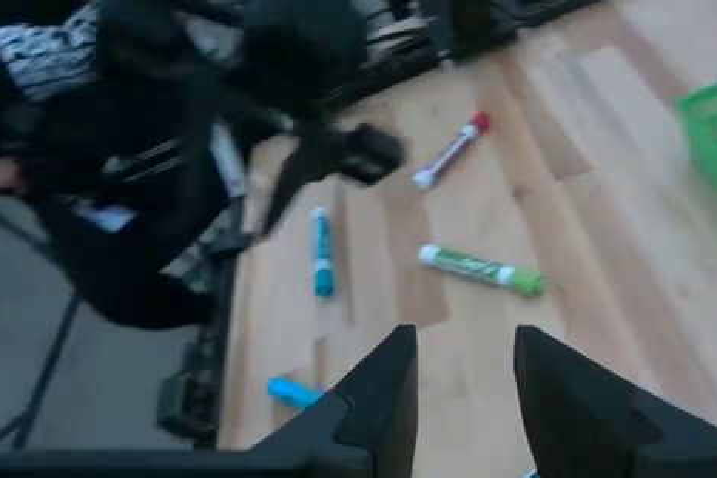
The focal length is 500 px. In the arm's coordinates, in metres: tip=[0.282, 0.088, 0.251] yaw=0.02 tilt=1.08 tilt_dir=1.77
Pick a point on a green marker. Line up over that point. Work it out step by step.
Green marker: pixel (481, 269)
Going straight down, the gripper lands: below the picture
Error right in the picture ~ -0.037 m
Error up in the picture ~ 0.215 m
Picture right, in the arm's axes = (cos(yaw), sin(yaw)) = (cos(0.02), sin(0.02)) = (1.000, 0.020)
Picture up, in the arm's axes = (-sin(yaw), cos(yaw)) = (-0.020, 1.000)
Move = error right * picture right + error up * picture up = -0.037 * (1.000, 0.020) + 0.215 * (-0.020, 1.000) = (-0.041, 0.214) m
Target = tip + move = (0.282, 0.088) + (-0.041, 0.214) = (0.241, 0.302) m
Distance to move = sqrt((-0.041)**2 + 0.214**2) = 0.218 m
Lined up before the move (within 0.02 m)? 0.218 >= 0.02, so no
